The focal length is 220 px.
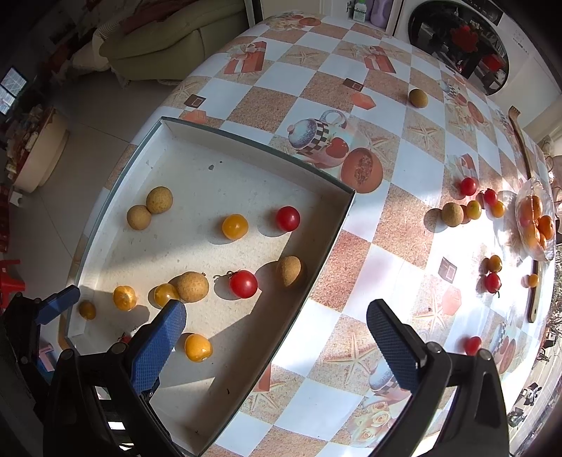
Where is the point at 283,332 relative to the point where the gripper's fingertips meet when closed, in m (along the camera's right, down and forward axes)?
(0.005, 0.027, 0.009)

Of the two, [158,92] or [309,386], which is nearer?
[309,386]

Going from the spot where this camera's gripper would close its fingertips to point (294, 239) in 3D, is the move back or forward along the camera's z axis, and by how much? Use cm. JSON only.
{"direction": "forward", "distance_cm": 5.1}

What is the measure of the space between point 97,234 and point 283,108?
24.3 cm

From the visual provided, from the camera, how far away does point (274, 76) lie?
0.730 ft

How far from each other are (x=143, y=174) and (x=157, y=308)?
142 millimetres

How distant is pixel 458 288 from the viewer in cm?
16.0

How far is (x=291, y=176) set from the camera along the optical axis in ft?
0.594

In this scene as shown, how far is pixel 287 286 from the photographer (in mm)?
156

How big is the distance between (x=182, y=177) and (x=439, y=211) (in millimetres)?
269

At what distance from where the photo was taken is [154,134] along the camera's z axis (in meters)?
0.182

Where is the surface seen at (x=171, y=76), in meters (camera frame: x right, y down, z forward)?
(-0.558, -0.874, 0.809)

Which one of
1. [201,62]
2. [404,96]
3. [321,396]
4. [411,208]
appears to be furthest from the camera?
[201,62]

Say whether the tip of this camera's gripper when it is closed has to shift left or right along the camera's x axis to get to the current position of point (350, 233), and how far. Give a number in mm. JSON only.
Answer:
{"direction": "right", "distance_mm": 64}

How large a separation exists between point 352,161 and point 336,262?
0.328 feet

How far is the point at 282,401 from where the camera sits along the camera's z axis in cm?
15.7

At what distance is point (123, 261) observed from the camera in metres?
0.187

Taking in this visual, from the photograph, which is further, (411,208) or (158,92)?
(158,92)

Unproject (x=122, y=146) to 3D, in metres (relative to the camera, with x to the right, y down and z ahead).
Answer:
(-0.873, -0.535, 0.914)

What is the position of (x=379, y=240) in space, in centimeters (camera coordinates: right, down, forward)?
(9.2, 0.1, 17.7)

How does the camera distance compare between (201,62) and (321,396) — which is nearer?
(321,396)

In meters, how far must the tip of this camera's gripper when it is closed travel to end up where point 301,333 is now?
0.061

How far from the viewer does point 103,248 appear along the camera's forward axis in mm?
184

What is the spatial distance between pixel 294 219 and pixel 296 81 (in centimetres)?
19.0

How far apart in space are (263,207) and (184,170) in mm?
94

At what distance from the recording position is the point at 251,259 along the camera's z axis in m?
0.179

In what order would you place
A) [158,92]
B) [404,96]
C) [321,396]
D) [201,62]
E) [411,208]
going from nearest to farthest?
[321,396] < [411,208] < [404,96] < [201,62] < [158,92]
